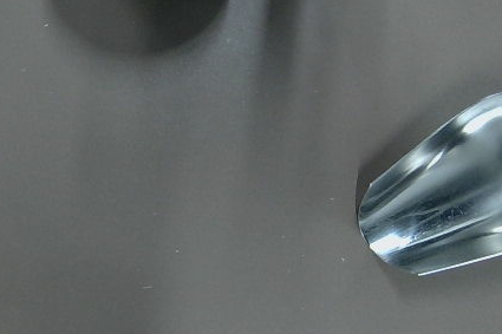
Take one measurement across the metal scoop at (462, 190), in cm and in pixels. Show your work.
True size ≈ 9.2 cm
Edge pixels: (444, 124), (481, 258)
Size in pixels = √((481 − 444)² + (258 − 124)²) = 139 px
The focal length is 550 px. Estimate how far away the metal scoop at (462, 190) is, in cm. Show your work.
Distance = focal length × true size ÷ size in pixels = 550 × 9.2 ÷ 139 = 36.4 cm
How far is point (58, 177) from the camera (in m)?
0.388
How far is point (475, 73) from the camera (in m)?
0.392
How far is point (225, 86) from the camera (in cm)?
39.3
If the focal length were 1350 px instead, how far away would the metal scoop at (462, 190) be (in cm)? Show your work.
Distance = focal length × true size ÷ size in pixels = 1350 × 9.2 ÷ 139 = 89.4 cm
